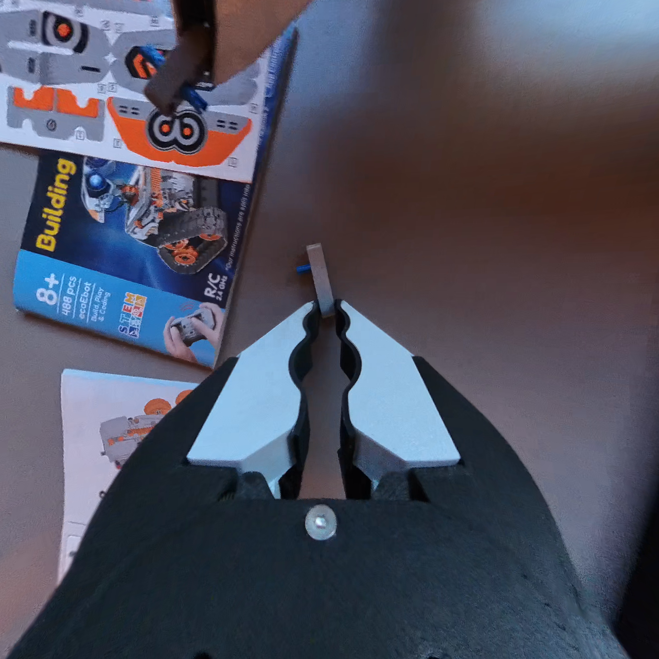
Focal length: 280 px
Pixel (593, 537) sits 6.2 in from the camera.
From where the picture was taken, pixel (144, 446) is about 2.7 in away.
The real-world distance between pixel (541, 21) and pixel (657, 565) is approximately 11.1 in.
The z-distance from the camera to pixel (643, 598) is 5.9 in.
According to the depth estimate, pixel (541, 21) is 5.2 in from the camera.
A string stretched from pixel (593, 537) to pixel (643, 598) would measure 1.3 in.
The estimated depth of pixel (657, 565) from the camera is 5.8 in.
